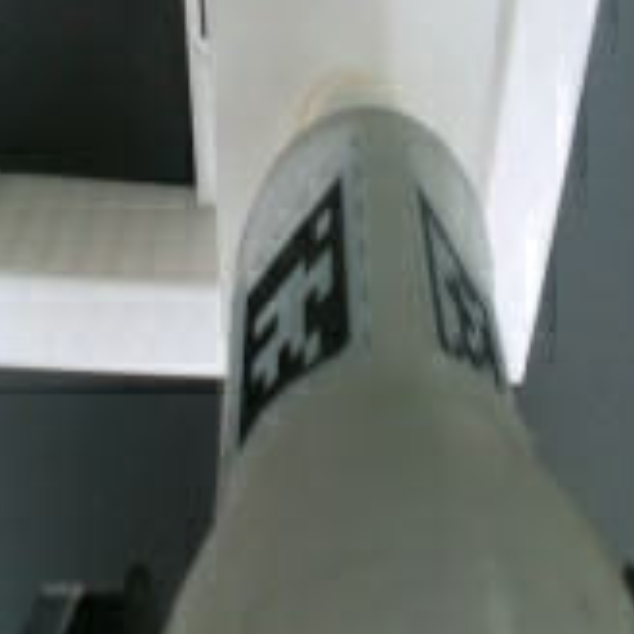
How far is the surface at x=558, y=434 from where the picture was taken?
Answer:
Its depth is about 24.4 centimetres.
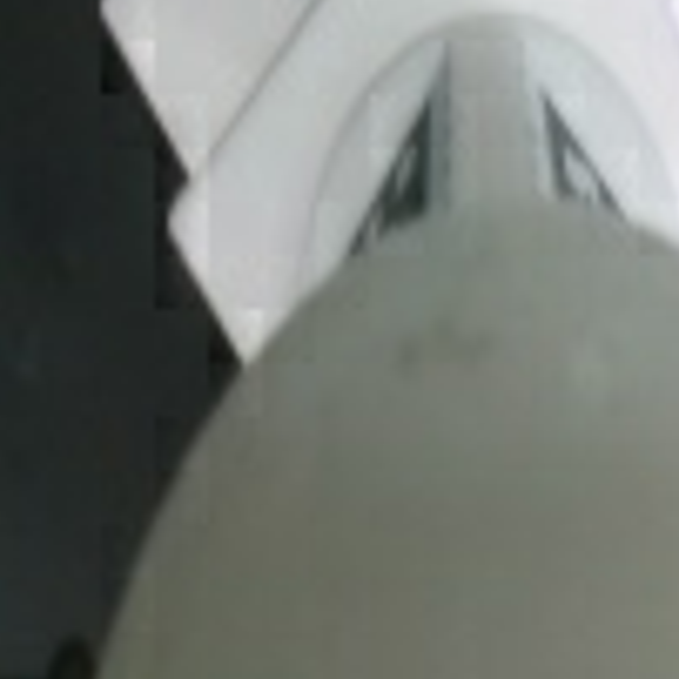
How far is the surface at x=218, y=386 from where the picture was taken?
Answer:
Its depth is about 20.2 centimetres.
